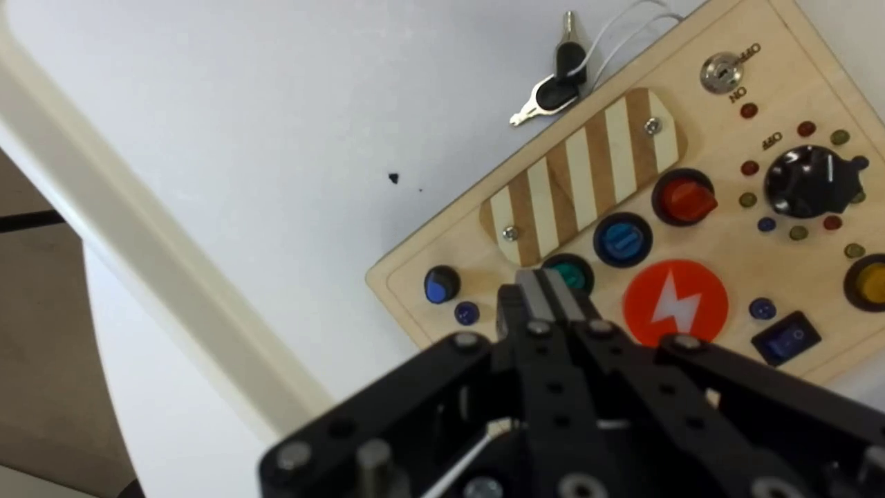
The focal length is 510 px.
**Reading the photo right to left like a line of Arabic text, do you come to the wooden board @ (766,265) before or after the photo's centre?**
before

**Suppose the picture is rotated 270 degrees counterclockwise. Is the small red button @ (689,203) then in the bottom or top half?**
bottom

**The wooden board @ (766,265) lands on which side, right or left, if the image is flipped side-to-side?**
left

**Moving sideways, through which edge could the small red button @ (689,203) leave the frame after the shorter trip: left or right?**
right

